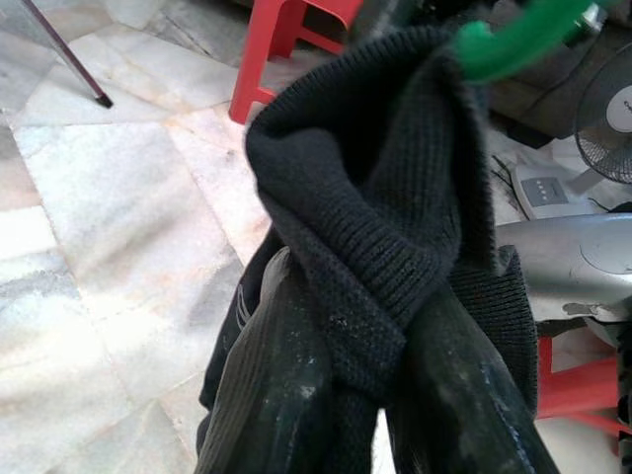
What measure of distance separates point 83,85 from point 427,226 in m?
1.21

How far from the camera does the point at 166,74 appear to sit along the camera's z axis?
112.3 cm

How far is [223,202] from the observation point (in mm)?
984

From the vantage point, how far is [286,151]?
69mm

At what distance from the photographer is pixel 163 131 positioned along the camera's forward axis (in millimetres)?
1027

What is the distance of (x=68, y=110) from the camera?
97.6 centimetres

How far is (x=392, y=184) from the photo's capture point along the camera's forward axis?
6.3 cm

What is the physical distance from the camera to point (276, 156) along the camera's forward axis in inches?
2.72

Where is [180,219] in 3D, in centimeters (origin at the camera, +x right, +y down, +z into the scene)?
(-32.8, -4.0, 92.7)

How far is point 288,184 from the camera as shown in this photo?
6.6 cm

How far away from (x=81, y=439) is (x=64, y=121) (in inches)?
28.30

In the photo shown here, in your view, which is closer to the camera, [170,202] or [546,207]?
[170,202]

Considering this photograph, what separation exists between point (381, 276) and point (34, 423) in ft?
2.79

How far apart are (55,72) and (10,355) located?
720mm

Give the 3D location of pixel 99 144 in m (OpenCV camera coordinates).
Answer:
(-0.536, -0.223, 0.954)

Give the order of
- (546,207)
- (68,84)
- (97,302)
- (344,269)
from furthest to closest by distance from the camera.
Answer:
(546,207) > (68,84) > (97,302) > (344,269)

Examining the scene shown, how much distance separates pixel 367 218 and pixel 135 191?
0.98m

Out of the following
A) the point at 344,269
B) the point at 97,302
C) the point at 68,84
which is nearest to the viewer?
the point at 344,269

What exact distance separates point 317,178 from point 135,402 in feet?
2.67

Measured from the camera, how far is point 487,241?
0.07 m

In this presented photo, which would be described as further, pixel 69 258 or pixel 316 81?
pixel 69 258

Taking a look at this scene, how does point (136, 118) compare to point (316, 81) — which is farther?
point (136, 118)

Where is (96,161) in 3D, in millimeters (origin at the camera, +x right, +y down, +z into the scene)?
(-531, -178, 933)
